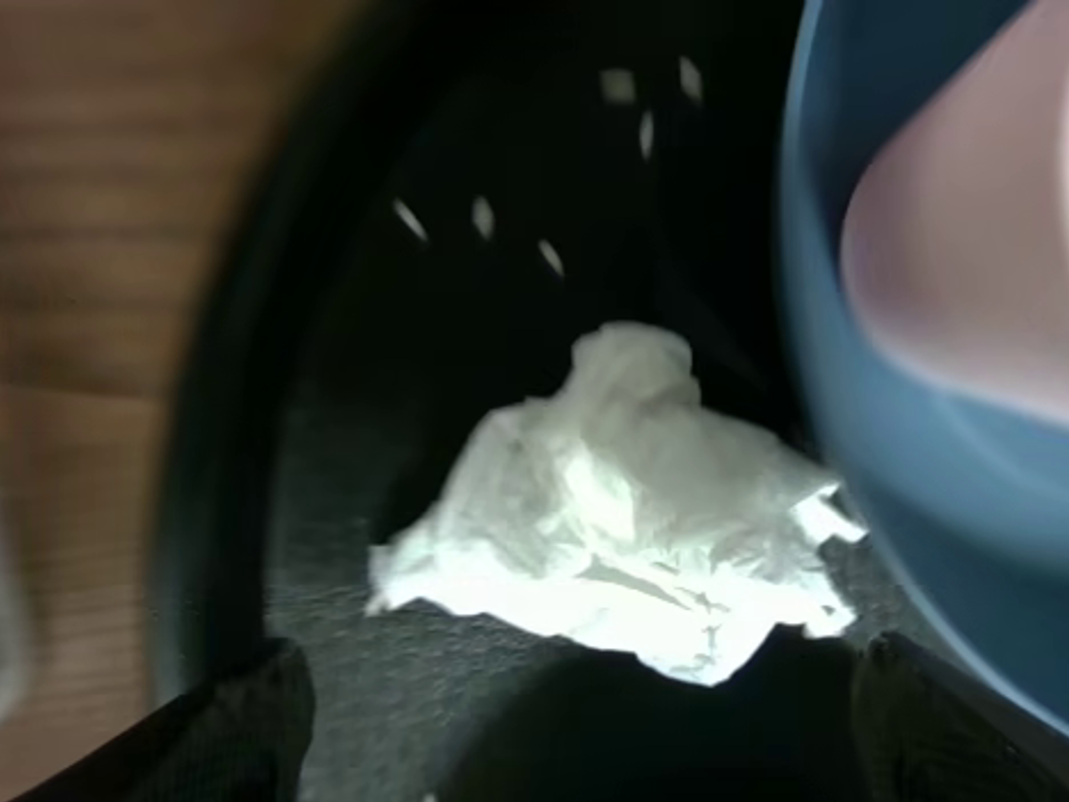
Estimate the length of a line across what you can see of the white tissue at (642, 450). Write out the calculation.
True size ≈ 6.2 cm
Edges: (599, 647), (668, 335)
Size in the image = sqrt((668 - 599)^2 + (647 - 335)^2) = 320 px
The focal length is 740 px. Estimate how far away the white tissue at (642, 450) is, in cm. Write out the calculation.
Depth = focal length * true size / size in the image = 740 * 6.2 / 320 = 14.3 cm
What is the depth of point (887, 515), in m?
0.138
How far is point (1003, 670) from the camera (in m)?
0.122
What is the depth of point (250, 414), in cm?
14.1
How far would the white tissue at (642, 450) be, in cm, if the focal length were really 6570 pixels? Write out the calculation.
Depth = focal length * true size / size in the image = 6570 * 6.2 / 320 = 127.3 cm
